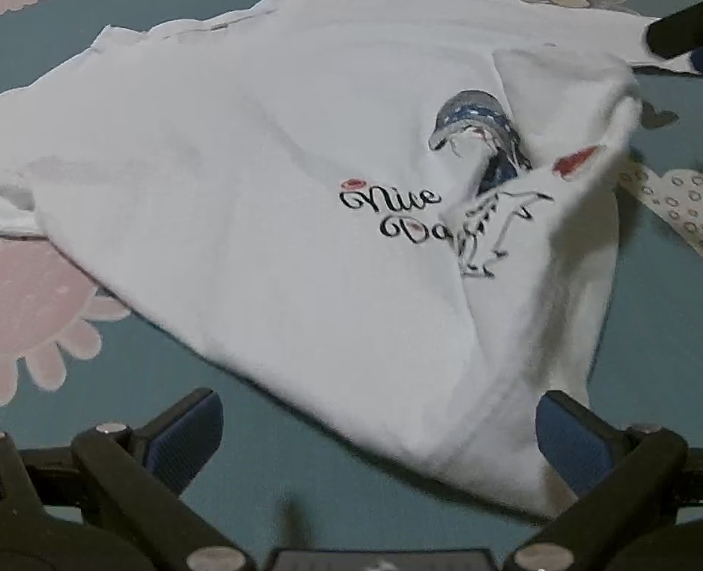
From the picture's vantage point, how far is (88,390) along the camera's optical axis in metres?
0.23

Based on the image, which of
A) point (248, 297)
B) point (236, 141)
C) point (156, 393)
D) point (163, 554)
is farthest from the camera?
point (236, 141)

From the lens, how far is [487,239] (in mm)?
225

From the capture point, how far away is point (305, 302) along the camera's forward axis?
251 mm

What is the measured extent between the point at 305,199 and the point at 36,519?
0.798 ft

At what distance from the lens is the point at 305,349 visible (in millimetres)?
234

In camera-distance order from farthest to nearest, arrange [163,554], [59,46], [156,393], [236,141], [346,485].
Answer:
[59,46], [236,141], [156,393], [346,485], [163,554]

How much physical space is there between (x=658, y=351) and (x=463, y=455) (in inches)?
4.59

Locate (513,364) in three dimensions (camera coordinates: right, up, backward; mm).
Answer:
(59, -29, -197)

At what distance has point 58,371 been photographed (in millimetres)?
232

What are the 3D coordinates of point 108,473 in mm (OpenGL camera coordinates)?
(-41, -32, -84)

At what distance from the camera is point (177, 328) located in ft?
0.80

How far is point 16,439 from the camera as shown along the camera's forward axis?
0.683ft

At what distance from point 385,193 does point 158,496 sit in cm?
23.2

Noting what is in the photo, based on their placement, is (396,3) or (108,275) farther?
(396,3)

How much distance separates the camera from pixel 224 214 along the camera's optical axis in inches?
11.46

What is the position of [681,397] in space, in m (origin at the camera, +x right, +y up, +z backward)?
(0.146, -0.051, -0.214)

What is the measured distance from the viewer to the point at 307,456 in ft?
0.68

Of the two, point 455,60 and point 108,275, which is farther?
point 455,60

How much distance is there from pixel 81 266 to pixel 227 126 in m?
0.14

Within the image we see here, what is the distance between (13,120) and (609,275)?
0.43 metres

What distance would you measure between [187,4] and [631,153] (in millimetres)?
453
